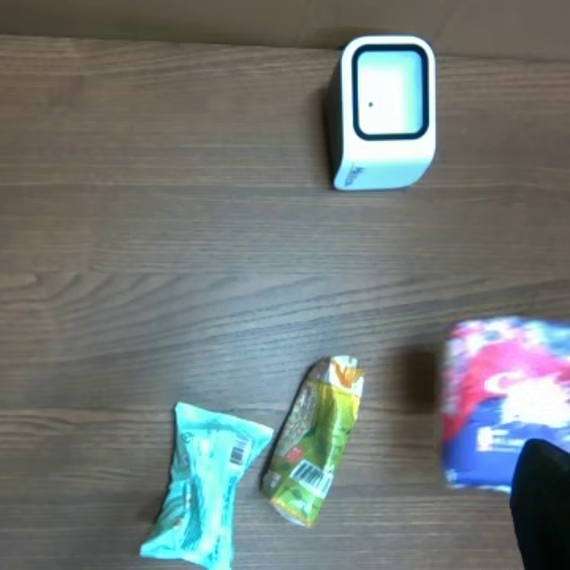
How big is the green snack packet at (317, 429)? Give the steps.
Real span ≈ 13.5 cm
Edges: (284, 515), (345, 357)
Span in the image = sqrt((345 - 284)^2 + (515 - 357)^2) = 169 px
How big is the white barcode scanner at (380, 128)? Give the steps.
Real span ≈ 13.9 cm
Edges: (380, 37), (380, 189)
Span in the image = 189 - 37 = 152 px
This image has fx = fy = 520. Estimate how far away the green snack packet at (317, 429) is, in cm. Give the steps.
Depth = focal length * real span / span in the image = 520 * 13.5 / 169 = 41.5 cm
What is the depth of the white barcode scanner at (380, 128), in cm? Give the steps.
Depth = focal length * real span / span in the image = 520 * 13.9 / 152 = 47.6 cm
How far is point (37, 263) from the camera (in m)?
0.480
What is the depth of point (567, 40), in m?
0.547
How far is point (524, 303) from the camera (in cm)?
51.6
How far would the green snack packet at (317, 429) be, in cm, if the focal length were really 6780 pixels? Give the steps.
Depth = focal length * real span / span in the image = 6780 * 13.5 / 169 = 541.6 cm
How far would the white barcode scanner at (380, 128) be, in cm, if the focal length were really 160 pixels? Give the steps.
Depth = focal length * real span / span in the image = 160 * 13.9 / 152 = 14.6 cm
